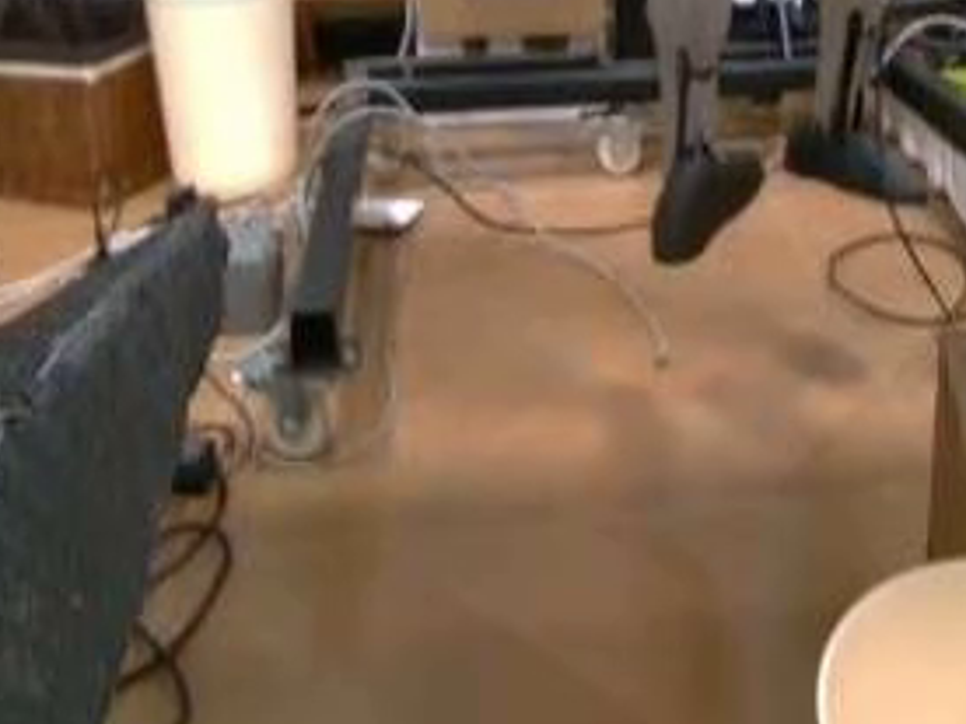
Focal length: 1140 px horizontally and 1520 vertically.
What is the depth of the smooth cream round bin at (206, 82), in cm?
179.4
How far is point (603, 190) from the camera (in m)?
1.921
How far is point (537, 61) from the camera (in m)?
2.008
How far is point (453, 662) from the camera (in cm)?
100.2
